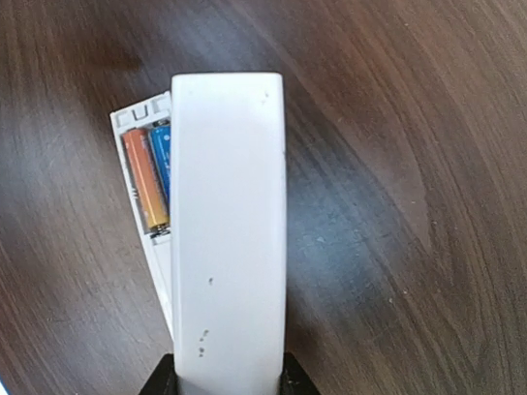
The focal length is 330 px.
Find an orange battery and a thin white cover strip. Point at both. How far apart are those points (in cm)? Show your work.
Orange battery: pixel (145, 179), depth ≈ 13.4 cm
Thin white cover strip: pixel (228, 255), depth ≈ 7.8 cm
Gap in the image plane ≈ 3.9 cm
Depth gap = 13.4 − 7.8 = 5.6 cm
Total distance = √(gap in the image plane² + depth gap²) = √(3.9² + 5.6²) = 6.8 cm
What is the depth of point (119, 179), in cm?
15.9
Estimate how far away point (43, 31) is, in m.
0.173
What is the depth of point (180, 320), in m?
0.078
